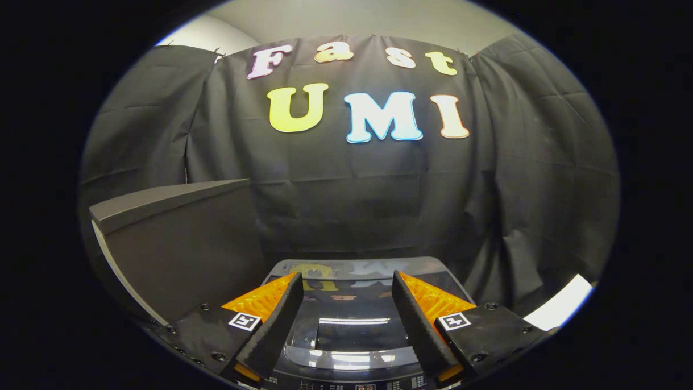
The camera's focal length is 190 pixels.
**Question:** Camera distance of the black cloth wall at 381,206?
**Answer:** Roughly 0.845m from the viewpoint.

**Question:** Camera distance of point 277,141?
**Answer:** Roughly 0.832m from the viewpoint.

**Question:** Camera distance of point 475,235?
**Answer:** Roughly 0.852m from the viewpoint.

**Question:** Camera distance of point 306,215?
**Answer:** Roughly 0.864m from the viewpoint.

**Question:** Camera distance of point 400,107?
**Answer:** Roughly 0.791m from the viewpoint.

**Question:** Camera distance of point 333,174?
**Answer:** Roughly 0.840m from the viewpoint.

